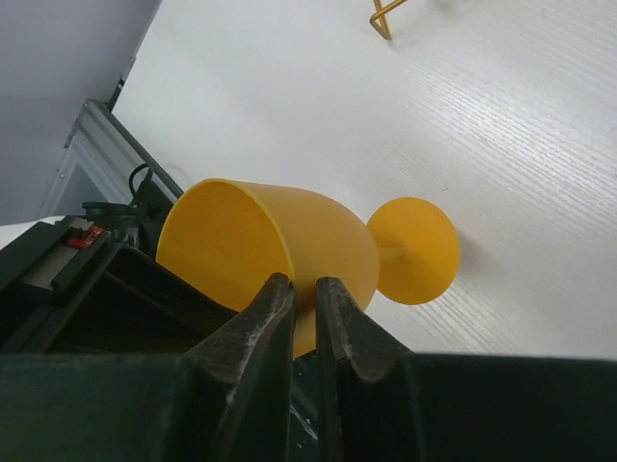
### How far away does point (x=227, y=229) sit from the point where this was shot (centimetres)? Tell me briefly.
Measured from the camera, point (x=227, y=229) is 20.9 cm away.

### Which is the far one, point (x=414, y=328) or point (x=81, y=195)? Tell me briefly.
Out of point (x=414, y=328) and point (x=81, y=195), the one further from the camera is point (x=81, y=195).

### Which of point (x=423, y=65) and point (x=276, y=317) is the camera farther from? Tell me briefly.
Of the two, point (x=423, y=65) and point (x=276, y=317), the farther is point (x=423, y=65).

